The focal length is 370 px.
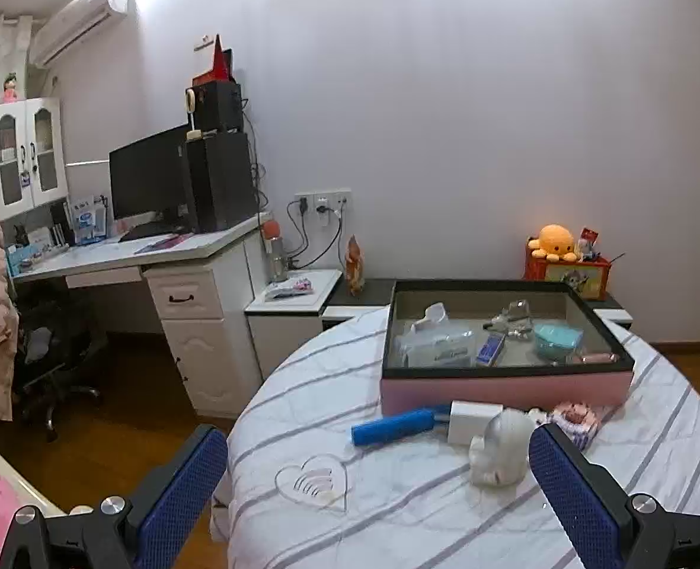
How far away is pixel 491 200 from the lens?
1.390 metres

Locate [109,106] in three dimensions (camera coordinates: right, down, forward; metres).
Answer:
(-1.353, -1.029, 1.540)

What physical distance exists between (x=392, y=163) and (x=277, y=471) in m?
1.324

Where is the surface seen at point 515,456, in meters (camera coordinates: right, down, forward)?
(0.126, 0.129, 0.235)

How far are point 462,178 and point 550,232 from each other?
41.0 centimetres

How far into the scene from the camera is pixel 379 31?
4.011 feet

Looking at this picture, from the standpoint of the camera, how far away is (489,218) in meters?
1.416

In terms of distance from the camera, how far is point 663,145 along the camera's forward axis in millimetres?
1098

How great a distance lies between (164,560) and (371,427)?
0.903 feet

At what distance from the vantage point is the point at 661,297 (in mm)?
1333

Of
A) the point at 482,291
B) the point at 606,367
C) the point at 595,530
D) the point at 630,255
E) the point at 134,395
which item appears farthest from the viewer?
the point at 134,395

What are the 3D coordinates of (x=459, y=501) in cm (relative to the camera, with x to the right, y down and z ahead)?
(8.6, 17.3, 24.6)

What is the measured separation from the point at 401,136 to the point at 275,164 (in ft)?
1.788

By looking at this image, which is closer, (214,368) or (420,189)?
(214,368)

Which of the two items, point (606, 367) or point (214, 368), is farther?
point (214, 368)

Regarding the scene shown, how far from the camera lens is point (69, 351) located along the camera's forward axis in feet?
4.552

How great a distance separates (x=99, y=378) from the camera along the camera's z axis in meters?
1.728

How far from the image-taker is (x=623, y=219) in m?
1.272

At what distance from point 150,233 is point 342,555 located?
5.206 ft

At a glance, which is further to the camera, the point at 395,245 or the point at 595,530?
the point at 395,245

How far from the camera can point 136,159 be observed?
4.698 feet

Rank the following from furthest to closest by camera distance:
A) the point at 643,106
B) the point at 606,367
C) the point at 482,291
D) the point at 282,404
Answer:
the point at 643,106 > the point at 482,291 > the point at 282,404 > the point at 606,367

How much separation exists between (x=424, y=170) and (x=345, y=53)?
1.971 ft
